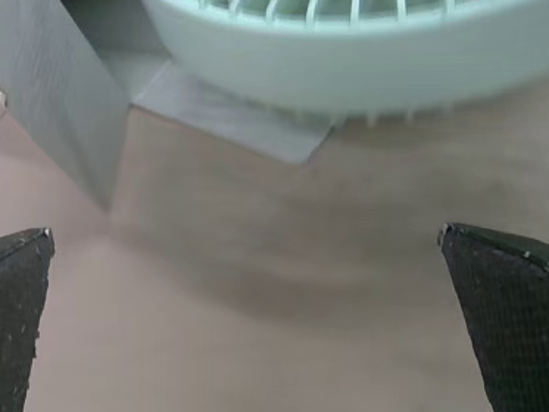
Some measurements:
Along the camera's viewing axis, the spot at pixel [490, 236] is 0.09 metres out.
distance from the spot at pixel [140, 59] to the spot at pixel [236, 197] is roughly 0.10 metres
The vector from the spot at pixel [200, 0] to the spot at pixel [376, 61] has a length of 0.04 metres.
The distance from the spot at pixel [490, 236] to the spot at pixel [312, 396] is 0.07 metres.
